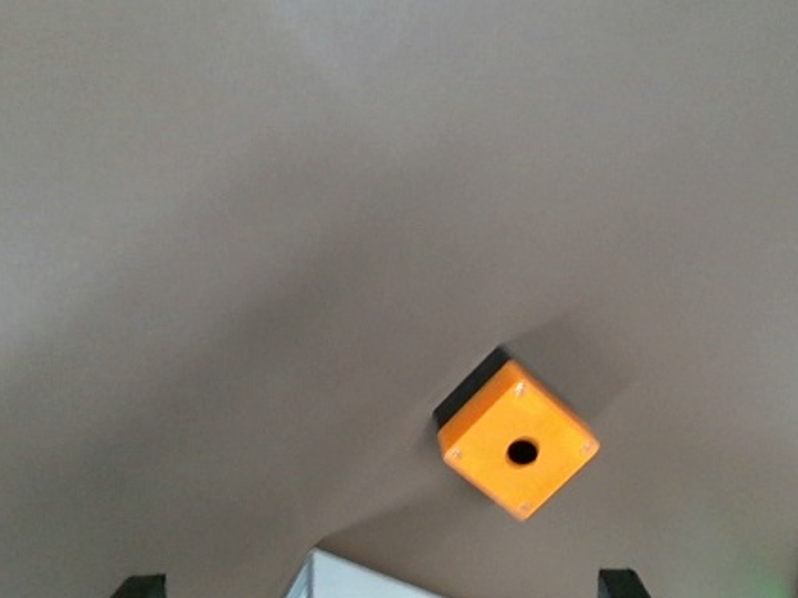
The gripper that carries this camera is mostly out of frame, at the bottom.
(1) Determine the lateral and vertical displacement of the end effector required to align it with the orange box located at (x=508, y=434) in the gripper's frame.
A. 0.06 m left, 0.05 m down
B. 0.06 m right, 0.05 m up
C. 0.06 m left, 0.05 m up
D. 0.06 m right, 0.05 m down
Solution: D
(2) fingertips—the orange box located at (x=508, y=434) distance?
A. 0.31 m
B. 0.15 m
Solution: A
